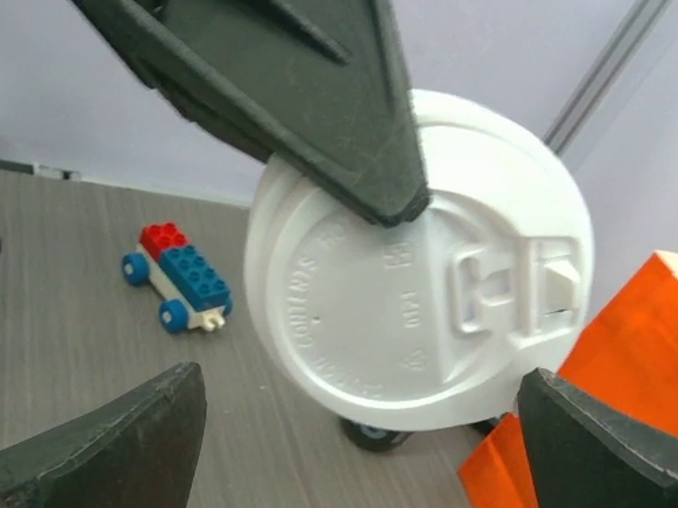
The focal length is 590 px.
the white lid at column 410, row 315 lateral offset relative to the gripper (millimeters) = right 12
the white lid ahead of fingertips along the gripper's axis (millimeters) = 6
